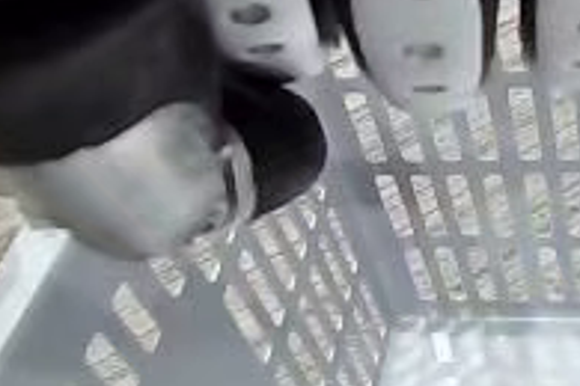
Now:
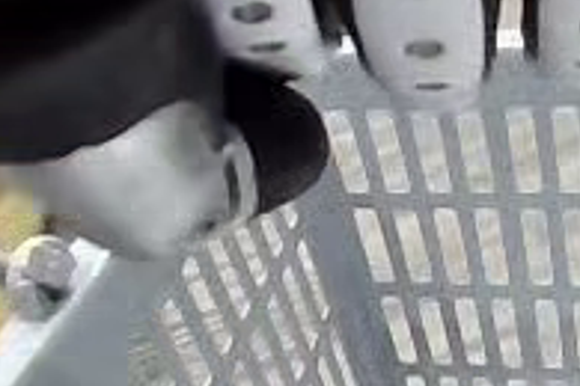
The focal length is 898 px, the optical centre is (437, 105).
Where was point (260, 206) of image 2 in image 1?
on the gripper
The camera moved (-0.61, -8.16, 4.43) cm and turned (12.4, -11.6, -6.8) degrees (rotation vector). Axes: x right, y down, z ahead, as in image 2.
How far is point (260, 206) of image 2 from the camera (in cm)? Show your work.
In image 1: it moves with the camera, so can't triangulate
Depth ≈ 11.4 cm
